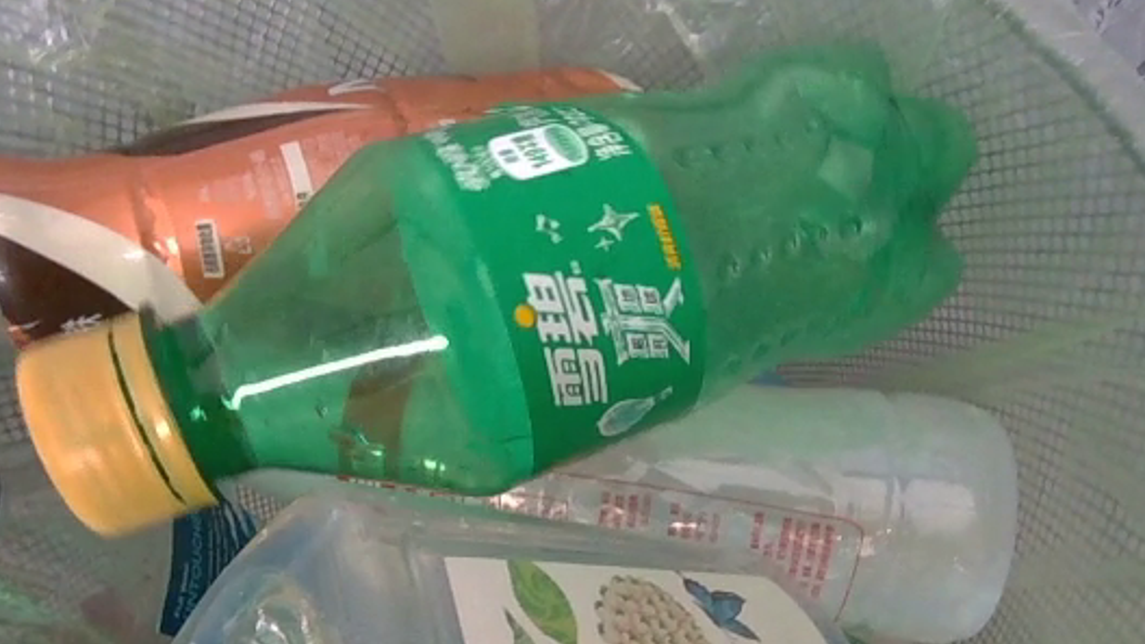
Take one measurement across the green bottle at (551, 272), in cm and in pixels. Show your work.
Physical size ≈ 16.1 cm
Edges: (51, 471), (956, 111)
Apparent size = √((956 − 51)² + (471 − 111)²) = 974 px
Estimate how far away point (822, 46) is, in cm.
17.6
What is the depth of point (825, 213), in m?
0.148
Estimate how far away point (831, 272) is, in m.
0.152
